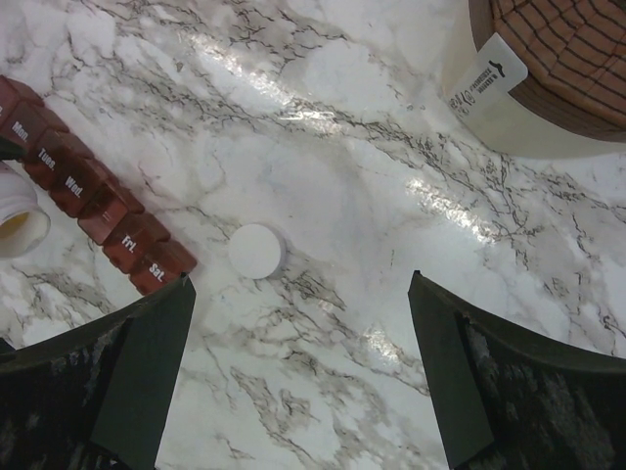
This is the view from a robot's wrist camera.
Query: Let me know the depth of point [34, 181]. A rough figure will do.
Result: Maybe 28 centimetres.
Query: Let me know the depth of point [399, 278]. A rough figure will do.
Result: Maybe 26 centimetres.
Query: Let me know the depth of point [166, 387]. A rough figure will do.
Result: Maybe 12 centimetres.
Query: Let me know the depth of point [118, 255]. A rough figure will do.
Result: Maybe 27 centimetres.
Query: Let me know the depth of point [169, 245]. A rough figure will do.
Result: Maybe 27 centimetres.
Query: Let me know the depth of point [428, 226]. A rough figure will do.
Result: Maybe 25 centimetres.
